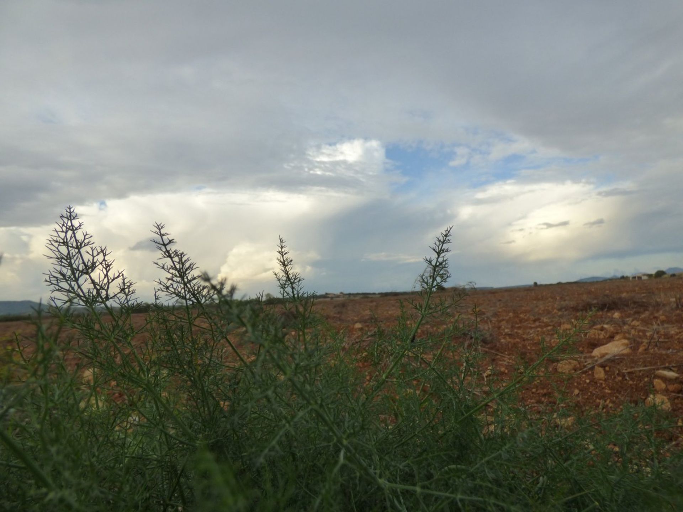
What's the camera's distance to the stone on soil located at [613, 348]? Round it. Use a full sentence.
In camera coordinates, the stone on soil located at [613, 348] has a depth of 312 centimetres.
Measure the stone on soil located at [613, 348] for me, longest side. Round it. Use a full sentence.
The longest measurement of the stone on soil located at [613, 348] is around 18 centimetres.
